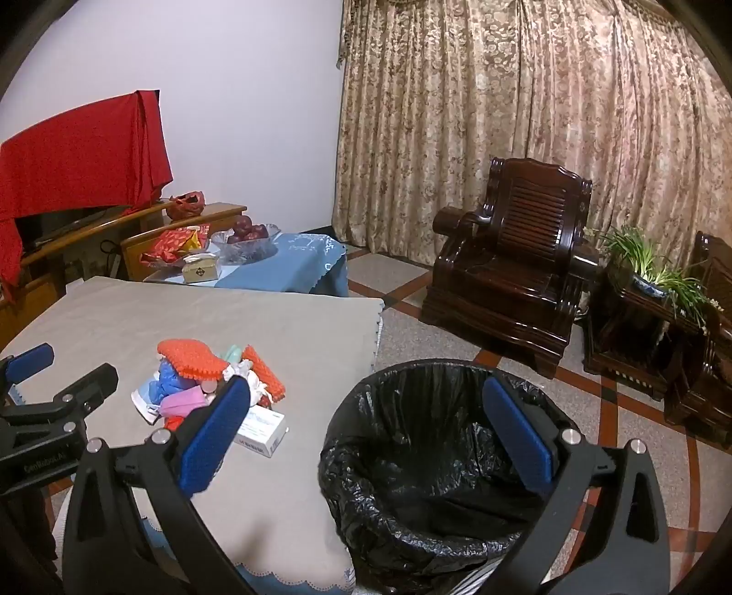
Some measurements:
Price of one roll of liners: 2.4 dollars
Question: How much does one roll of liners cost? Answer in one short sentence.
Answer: One roll of liners costs 2.4 dollars.

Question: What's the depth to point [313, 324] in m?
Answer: 0.60 m

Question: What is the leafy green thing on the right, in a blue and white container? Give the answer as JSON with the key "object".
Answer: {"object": "potted plant"}

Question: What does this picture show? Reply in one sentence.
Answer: A robot's grippers are poised in a living room over a covered table with a pile of colourful items and beside a bin, with dark wooden chairs and patterned curtains behind.

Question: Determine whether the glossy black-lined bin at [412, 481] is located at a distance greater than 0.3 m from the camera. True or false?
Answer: True

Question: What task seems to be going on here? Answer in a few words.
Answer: Clearing items off a table

